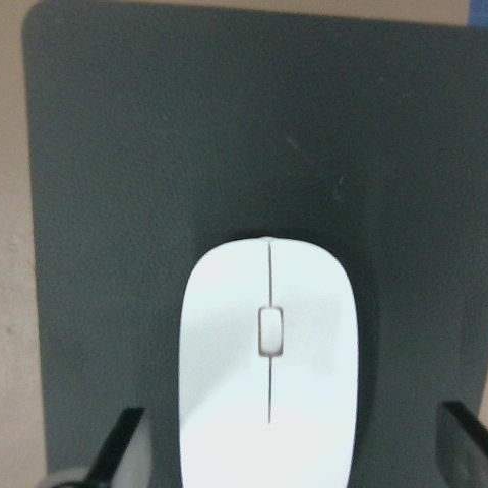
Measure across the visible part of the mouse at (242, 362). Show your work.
True size ≈ 5.6 cm
Edges: (179, 362), (357, 362)
Size in pixels = 357 - 179 = 178 px
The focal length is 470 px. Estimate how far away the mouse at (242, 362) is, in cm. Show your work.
Distance from the camera = focal length * true size / size in pixels = 470 * 5.6 / 178 = 14.8 cm
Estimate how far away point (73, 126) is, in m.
0.149
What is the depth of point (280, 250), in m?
0.148
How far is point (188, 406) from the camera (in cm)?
14.9
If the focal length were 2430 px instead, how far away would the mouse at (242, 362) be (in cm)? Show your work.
Distance from the camera = focal length * true size / size in pixels = 2430 * 5.6 / 178 = 76.4 cm
